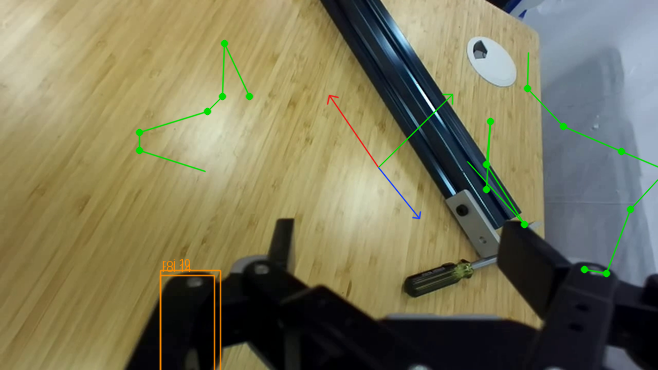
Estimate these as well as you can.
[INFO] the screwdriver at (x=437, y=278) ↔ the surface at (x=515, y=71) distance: 16 inches
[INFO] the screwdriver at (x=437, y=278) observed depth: 15 inches
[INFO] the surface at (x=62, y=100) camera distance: 13 inches
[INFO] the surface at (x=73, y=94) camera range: 13 inches
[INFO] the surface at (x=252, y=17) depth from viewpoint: 17 inches
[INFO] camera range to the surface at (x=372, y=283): 15 inches
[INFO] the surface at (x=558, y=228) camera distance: 28 inches
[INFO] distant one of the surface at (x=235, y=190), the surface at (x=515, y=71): the surface at (x=515, y=71)
